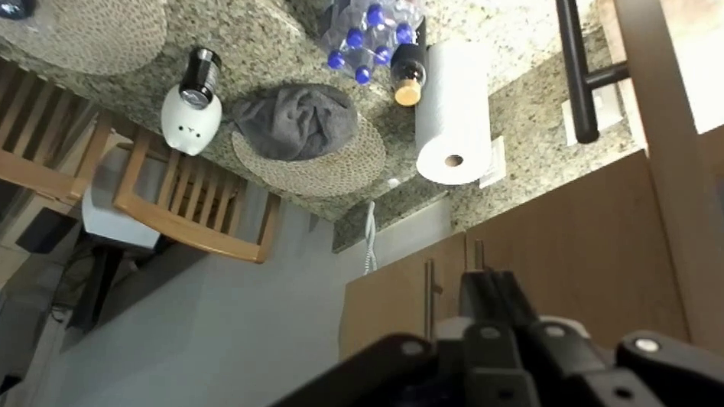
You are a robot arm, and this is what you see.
Operator: Please, the length of the paper roll at (453, 106)? Measure in inches. Round it.
Robot: 12 inches.
Operator: The paper roll at (453, 106) — how wide is it in reality? Measure in inches. Round it.
Robot: 6 inches.
Operator: So how far away from us is the round woven placemat at (93, 32) in this picture? Measure in inches. Round it.
Robot: 43 inches.
